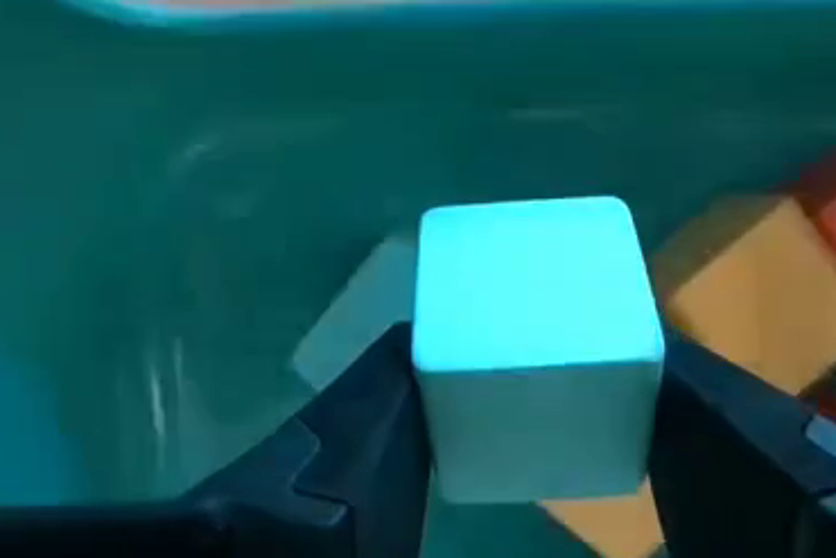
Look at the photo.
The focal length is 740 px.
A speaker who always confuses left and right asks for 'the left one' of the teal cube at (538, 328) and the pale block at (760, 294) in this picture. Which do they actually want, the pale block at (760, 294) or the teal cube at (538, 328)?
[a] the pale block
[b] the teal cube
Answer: [a] the pale block
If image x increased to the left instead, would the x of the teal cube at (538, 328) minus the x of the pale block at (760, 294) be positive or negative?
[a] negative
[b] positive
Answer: [b] positive
